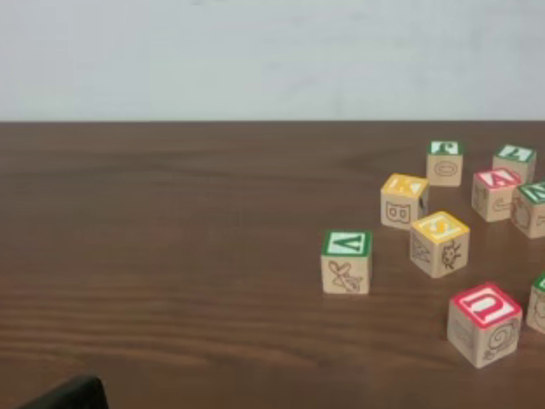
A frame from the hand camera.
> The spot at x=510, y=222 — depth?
41 centimetres
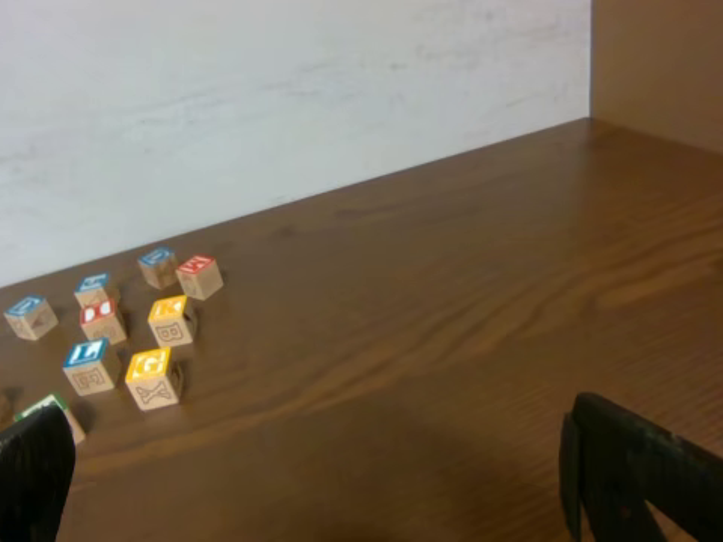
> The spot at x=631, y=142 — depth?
62 centimetres
